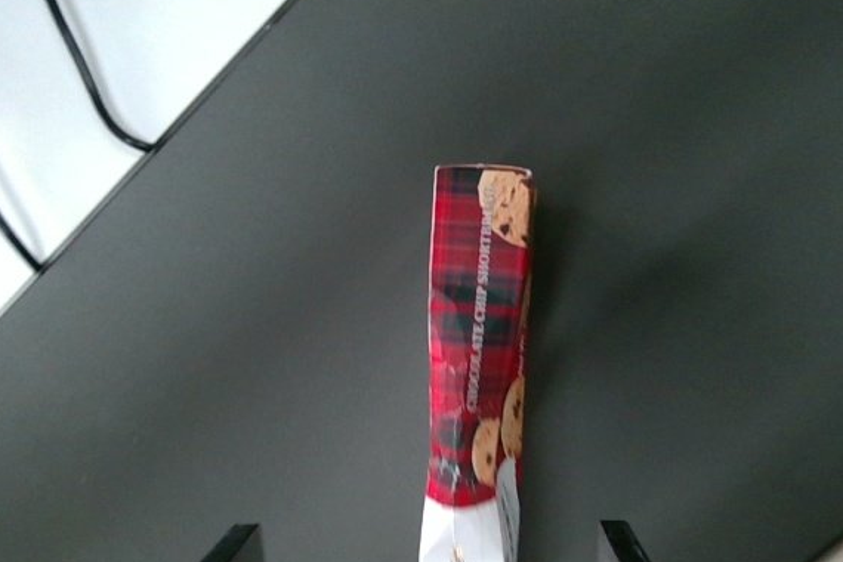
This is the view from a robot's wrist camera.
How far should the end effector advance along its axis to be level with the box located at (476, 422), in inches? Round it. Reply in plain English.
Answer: Roughly 3 inches ahead of the tips.
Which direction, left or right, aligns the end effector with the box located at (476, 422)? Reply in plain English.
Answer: Right, as far as I can tell.
